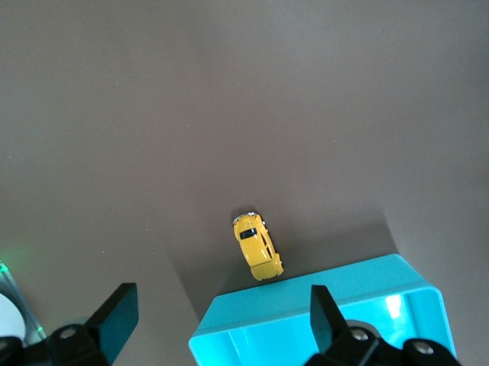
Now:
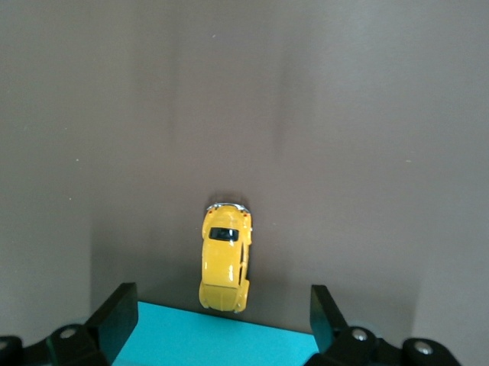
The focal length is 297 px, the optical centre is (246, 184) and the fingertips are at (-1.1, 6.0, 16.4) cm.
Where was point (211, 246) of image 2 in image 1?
[245, 243]
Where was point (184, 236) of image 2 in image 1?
[228, 244]
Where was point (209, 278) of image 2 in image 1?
[253, 262]
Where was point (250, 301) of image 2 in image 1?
[284, 264]
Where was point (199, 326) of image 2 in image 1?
[261, 293]
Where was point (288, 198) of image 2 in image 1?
[276, 195]
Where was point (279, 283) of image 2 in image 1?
[296, 246]
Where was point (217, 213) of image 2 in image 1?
[239, 223]
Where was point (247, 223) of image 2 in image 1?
[259, 220]
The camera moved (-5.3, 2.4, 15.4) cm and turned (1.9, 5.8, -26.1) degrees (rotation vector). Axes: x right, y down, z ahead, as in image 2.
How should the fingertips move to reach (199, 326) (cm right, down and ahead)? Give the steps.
Same point in image 1: (261, 293)
Lens distortion: small
Corrected for the turn = (261, 293) rotated by (-1.9, -5.8, 26.1) degrees = (179, 294)
Disparity in y = 294 − 326 = -32 px
Pixels from centre = 294 − 184 = 110 px
Depth = (focal length × move down − pixels from centre × move ahead) ÷ disparity = (297 × 2.4 − 110 × 15.4) ÷ (-32) = (712.8 − 1694) ÷ (-32) = -981.2 ÷ (-32) = 30.7 cm
Right of the camera ≈ -4.8 cm
Down from the camera ≈ 14.9 cm
From the fingertips = (right, down, depth) − fingertips = (-4.8, 14.9, 30.7) − (-1.1, 6.0, 16.4) = (-3.7, 8.9, 14.3) cm
Between the fingers? no
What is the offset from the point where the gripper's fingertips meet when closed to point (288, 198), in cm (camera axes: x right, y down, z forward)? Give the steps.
Same point in image 1: (276, 195)
Lens distortion: small
Corrected for the turn = (276, 195) rotated by (-1.9, -5.8, 26.1) degrees = (237, 210)
Disparity in x = 237 − 288 = -51 px
Pixels from centre = 237 − 246 = -9 px
Depth = (focal length × move right − pixels from centre × move ahead) ÷ disparity = (297 × (-5.3) − (-9) × 15.4) ÷ (-51) = (-1574.1 − (-138.6)) ÷ (-51) = -1435.5 ÷ (-51) = 28.1 cm
Right of the camera = (x − centre x) × depth ÷ focal length = (288 − 246) × 28.1 ÷ 297 = 4.0 cm
Down from the camera = (y − centre y) × depth ÷ focal length = (198 − 184) × 28.1 ÷ 297 = 1.3 cm
From the fingertips = (right, down, depth) − fingertips = (4.0, 1.3, 28.1) − (-1.1, 6.0, 16.4) = (5.1, -4.7, 11.7) cm
Between the fingers? no
